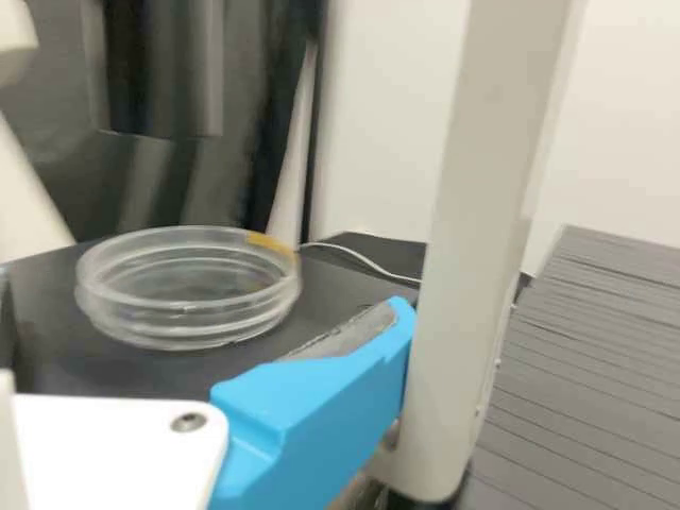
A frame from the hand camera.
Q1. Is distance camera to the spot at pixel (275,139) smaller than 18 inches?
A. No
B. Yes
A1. A

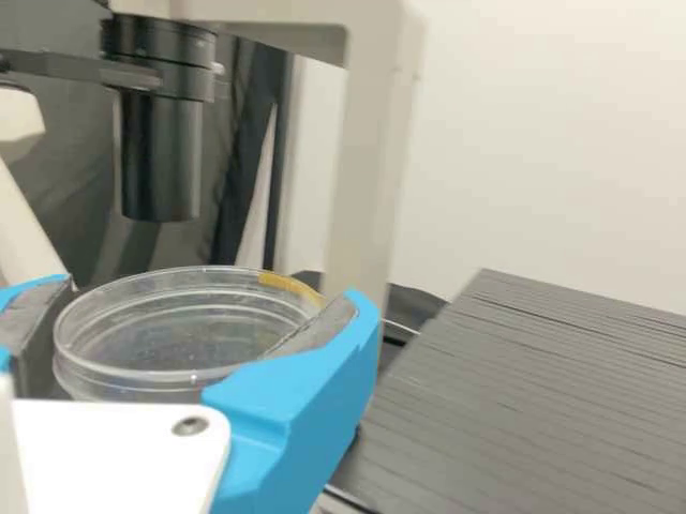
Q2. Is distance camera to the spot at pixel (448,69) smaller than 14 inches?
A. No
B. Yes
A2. A

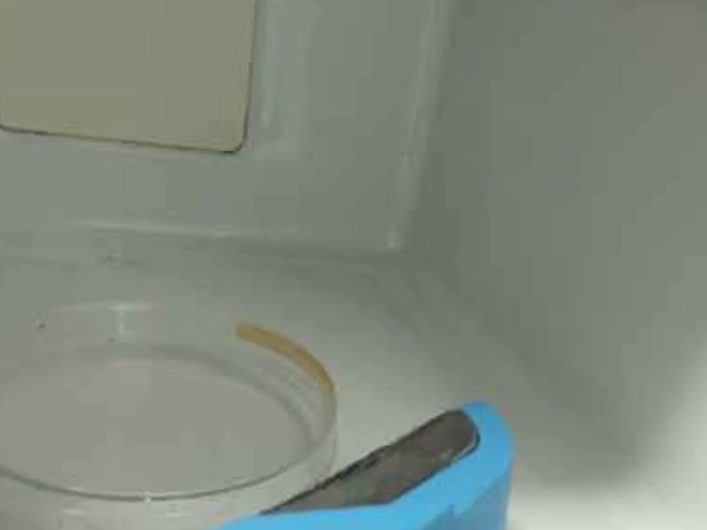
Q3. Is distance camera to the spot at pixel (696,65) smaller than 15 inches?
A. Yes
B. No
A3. A

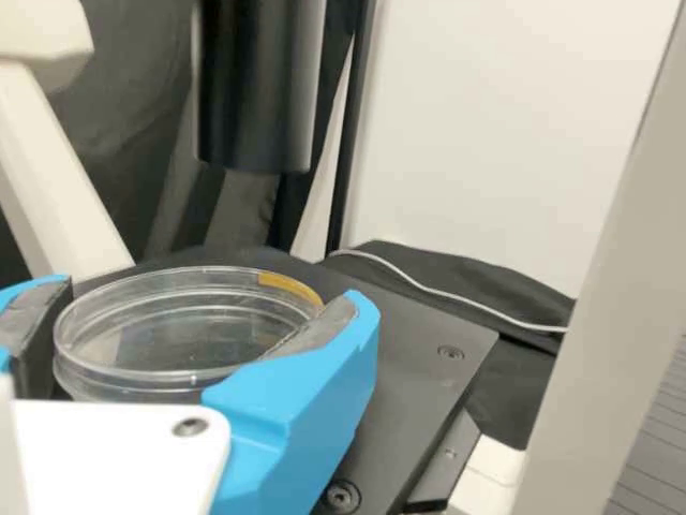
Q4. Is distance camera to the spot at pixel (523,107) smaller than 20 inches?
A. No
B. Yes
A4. A

